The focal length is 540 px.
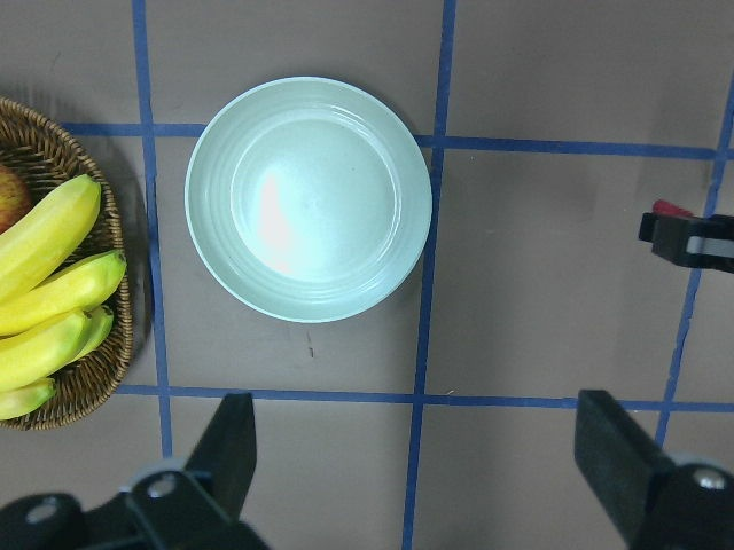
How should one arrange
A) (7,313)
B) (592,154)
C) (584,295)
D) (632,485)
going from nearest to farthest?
(632,485), (7,313), (592,154), (584,295)

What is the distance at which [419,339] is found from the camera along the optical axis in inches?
19.29

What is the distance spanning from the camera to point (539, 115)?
1.437 feet

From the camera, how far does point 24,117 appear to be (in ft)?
1.313

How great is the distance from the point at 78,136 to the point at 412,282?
0.302 m

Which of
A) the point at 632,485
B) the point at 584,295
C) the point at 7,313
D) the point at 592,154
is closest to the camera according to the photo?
the point at 632,485

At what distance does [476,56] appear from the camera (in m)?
0.425

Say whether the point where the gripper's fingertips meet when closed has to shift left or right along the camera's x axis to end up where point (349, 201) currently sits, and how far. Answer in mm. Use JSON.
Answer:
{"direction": "left", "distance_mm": 34}

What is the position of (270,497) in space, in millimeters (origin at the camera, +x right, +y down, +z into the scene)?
(-105, 223, 533)

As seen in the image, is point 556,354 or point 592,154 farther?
point 556,354

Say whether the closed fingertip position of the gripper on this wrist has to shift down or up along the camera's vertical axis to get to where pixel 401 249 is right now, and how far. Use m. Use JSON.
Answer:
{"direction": "up", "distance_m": 0.059}

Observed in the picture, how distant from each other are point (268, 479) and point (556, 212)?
0.371m

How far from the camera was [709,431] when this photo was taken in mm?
521

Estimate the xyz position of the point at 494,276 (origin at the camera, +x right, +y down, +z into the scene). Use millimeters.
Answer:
(105, 3, 475)

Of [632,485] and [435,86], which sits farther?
[435,86]

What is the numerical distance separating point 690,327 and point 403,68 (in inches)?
13.67

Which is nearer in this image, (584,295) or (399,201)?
(399,201)

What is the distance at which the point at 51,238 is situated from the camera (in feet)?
1.266

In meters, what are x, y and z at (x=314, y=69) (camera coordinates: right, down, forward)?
(-0.049, -0.162, 0.426)

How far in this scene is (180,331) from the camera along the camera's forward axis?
484mm

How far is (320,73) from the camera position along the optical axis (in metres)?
0.427

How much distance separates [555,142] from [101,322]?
39.8cm

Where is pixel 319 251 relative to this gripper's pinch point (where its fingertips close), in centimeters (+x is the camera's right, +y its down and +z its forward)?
(-6.0, -5.7, 29.9)

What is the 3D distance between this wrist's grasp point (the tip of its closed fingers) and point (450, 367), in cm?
34.7

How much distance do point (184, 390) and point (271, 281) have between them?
14.2cm

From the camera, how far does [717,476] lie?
0.097 metres

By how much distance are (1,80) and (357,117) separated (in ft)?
0.934
